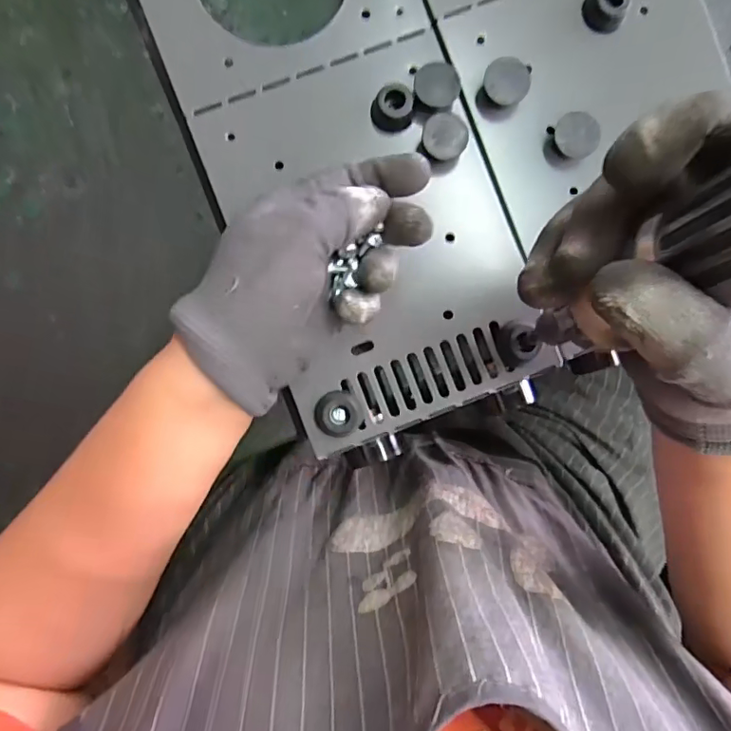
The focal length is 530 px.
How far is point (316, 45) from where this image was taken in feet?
0.99

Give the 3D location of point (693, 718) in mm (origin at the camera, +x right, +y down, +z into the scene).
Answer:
(136, 146, 221)

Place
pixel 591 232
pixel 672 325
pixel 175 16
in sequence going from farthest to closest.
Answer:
pixel 175 16 → pixel 591 232 → pixel 672 325

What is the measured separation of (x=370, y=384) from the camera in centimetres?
30.0

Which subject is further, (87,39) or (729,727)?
(87,39)

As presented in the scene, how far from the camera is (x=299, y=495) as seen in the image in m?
0.37

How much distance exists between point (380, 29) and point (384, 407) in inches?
8.41

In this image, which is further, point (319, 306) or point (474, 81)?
point (474, 81)

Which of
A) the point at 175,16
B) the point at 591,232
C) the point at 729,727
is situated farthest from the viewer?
the point at 175,16

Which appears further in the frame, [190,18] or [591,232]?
[190,18]

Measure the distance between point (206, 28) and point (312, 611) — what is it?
31.4cm

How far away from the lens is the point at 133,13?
311 millimetres

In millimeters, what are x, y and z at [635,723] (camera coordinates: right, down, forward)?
(103, 136, 203)

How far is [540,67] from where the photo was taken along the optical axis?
30.4 centimetres

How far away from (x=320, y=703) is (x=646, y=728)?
0.406 ft

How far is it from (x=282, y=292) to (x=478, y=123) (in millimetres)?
165

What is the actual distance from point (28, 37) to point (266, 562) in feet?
1.08

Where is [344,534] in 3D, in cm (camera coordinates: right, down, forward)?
(-1.2, 9.8, 30.9)

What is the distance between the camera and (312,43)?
30.0cm

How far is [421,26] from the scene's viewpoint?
30.2 centimetres

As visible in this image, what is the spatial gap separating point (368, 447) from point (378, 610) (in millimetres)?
91

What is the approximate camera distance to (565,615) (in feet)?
0.81

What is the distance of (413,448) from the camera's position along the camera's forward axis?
0.41 meters
